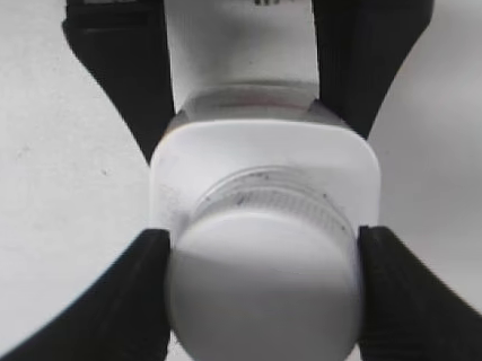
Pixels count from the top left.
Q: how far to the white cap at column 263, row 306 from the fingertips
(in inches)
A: 1.1 inches
